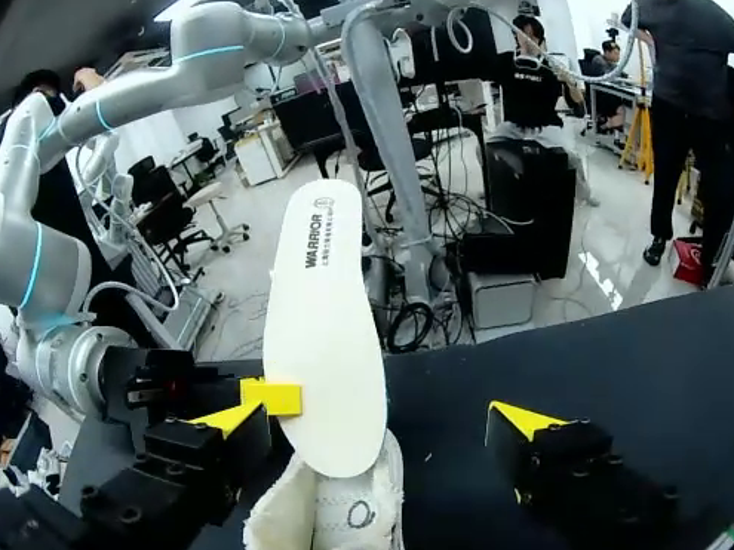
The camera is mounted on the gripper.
Operator: What's the z-distance of point (x=260, y=435) from the camera? Answer in a sentence.
Robot: Seen from the camera, point (x=260, y=435) lies at a depth of 0.106 metres.
Operator: Which of point (x=395, y=438) and point (x=595, y=280) is at the front, depth-wise? Answer in a sentence.
Robot: Of point (x=395, y=438) and point (x=595, y=280), the lower depth value goes to point (x=395, y=438).
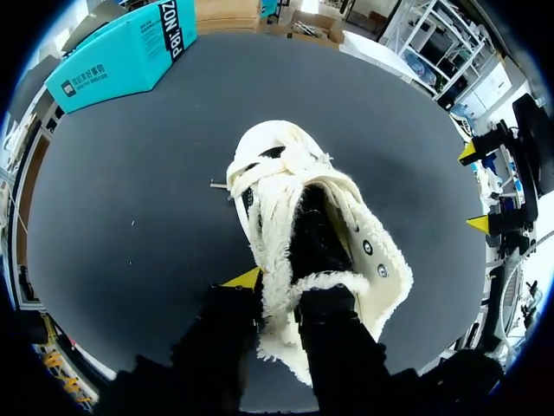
Operator: What's the z-distance of point (x=263, y=178) from the camera? Answer in a sentence.
Robot: Seen from the camera, point (x=263, y=178) lies at a depth of 0.123 metres.
Operator: Which of point (x=190, y=126) and point (x=293, y=289) is at the front, depth-wise? Answer in a sentence.
Robot: Of point (x=190, y=126) and point (x=293, y=289), the lower depth value goes to point (x=293, y=289).
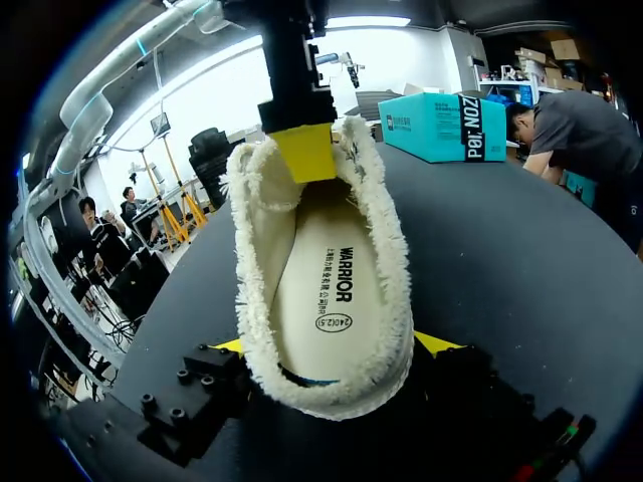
Operator: What's the z-distance of point (x=362, y=268) from the camera? Answer in a sentence.
Robot: Seen from the camera, point (x=362, y=268) lies at a depth of 0.115 metres.
Operator: Which of point (x=453, y=133) and point (x=347, y=373) is at the front, depth-wise? Answer in a sentence.
Robot: Of point (x=453, y=133) and point (x=347, y=373), the lower depth value goes to point (x=347, y=373).
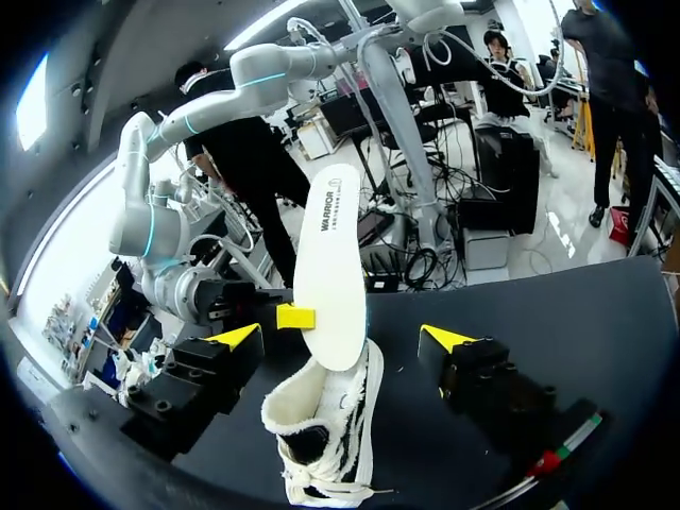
Operator: What's the z-distance of point (x=370, y=175) from the camera? Answer in a sentence.
Robot: Seen from the camera, point (x=370, y=175) lies at a depth of 1.431 metres.
Operator: Which of point (x=390, y=361) and point (x=469, y=372) is at the front, depth-wise? Answer in a sentence.
Robot: Of point (x=390, y=361) and point (x=469, y=372), the lower depth value goes to point (x=469, y=372).
